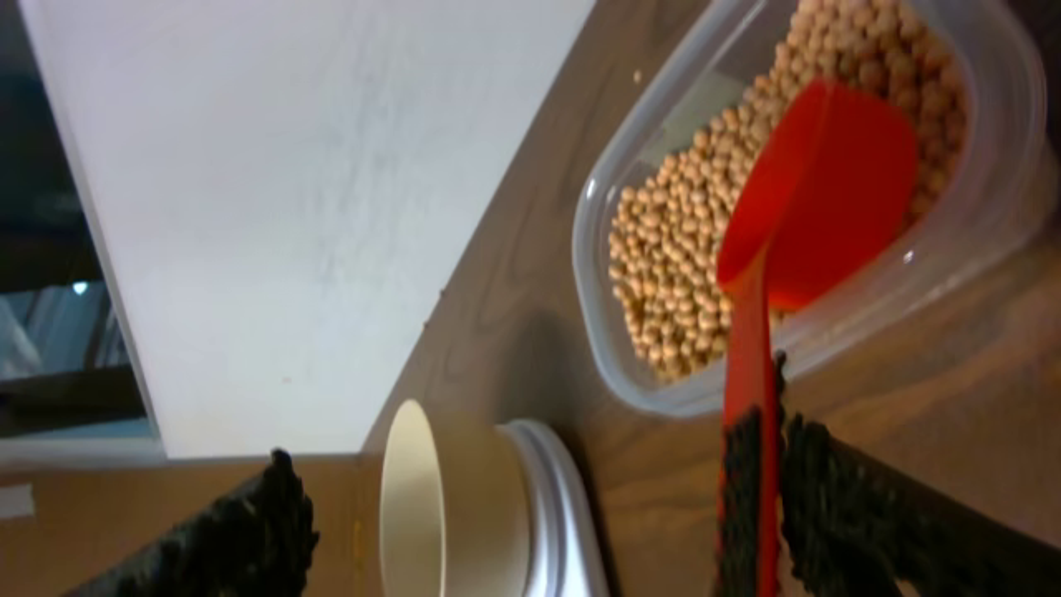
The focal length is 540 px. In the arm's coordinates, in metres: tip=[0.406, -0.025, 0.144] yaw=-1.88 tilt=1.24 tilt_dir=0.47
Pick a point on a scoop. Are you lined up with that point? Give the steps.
Scoop: pixel (816, 221)
Where the gripper would land if it went straight down: (989, 486)
Offset right in the picture ≈ 0.012 m, ignoring height (the point only appears left of the landing spot because of the viewpoint)
Offset up in the picture ≈ 0.066 m
Picture right, in the arm's axes = (cos(yaw), sin(yaw)) = (cos(-1.88), sin(-1.88)) = (-0.304, -0.953)
Picture up, in the arm's axes = (-sin(yaw), cos(yaw)) = (0.953, -0.304)
Move = offset right * picture right + offset up * picture up = 0.012 * (-0.304, -0.953) + 0.066 * (0.953, -0.304) = (0.059, -0.032) m
New position = tip + move = (0.406, -0.025) + (0.059, -0.032) = (0.465, -0.057) m
Length of the move = sqrt(0.059^2 + (-0.032)^2) = 0.067 m
Lined up (within 0.02 m)? 0.067 >= 0.02, so no
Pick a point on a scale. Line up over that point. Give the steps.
Scale: pixel (569, 556)
Where the gripper would land if it went straight down: (989, 486)
Offset right in the picture ≈ -0.214 m
Offset up in the picture ≈ -0.045 m
Picture right, in the arm's axes = (cos(yaw), sin(yaw)) = (cos(-1.88), sin(-1.88)) = (-0.304, -0.953)
Picture up, in the arm's axes = (-sin(yaw), cos(yaw)) = (0.953, -0.304)
Move = offset right * picture right + offset up * picture up = -0.214 * (-0.304, -0.953) + (-0.045) * (0.953, -0.304) = (0.022, 0.218) m
New position = tip + move = (0.406, -0.025) + (0.022, 0.218) = (0.428, 0.193) m
Length of the move = sqrt(0.022^2 + 0.218^2) = 0.219 m
Lined up before the move (within 0.02 m)? 0.219 >= 0.02, so no
